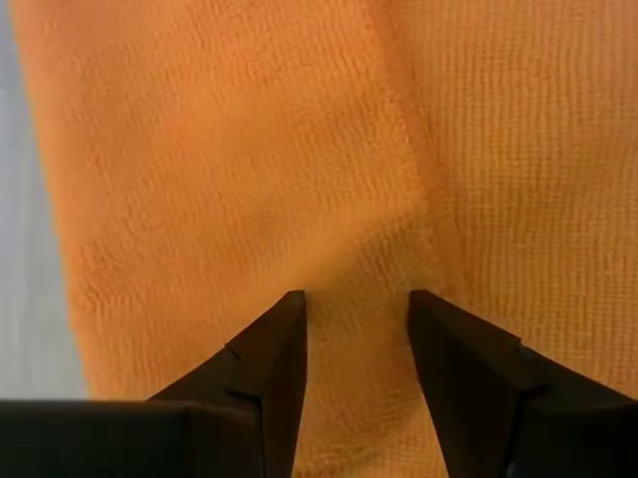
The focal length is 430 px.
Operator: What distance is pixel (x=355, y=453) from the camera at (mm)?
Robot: 115 mm
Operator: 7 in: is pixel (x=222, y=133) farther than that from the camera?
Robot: nope
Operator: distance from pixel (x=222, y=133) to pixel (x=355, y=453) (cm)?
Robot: 9.3 cm
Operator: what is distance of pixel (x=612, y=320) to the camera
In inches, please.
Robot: 4.1 in
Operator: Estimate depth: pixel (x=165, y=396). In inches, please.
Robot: 2.3 in
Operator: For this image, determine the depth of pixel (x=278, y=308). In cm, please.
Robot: 9.2 cm
